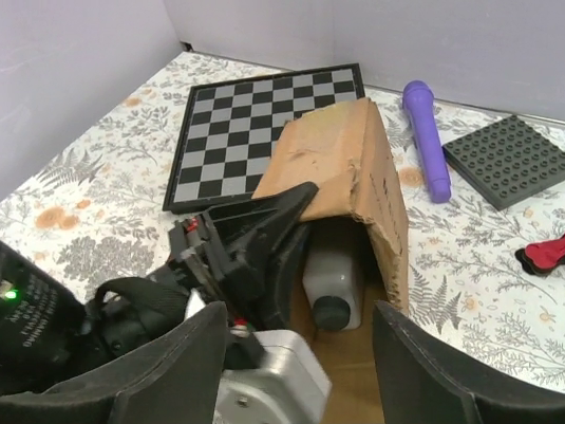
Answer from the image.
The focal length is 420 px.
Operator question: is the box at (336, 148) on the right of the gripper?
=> yes
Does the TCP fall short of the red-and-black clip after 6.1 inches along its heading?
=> yes
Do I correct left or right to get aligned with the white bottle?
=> right
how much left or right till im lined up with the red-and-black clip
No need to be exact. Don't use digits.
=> eleven inches right
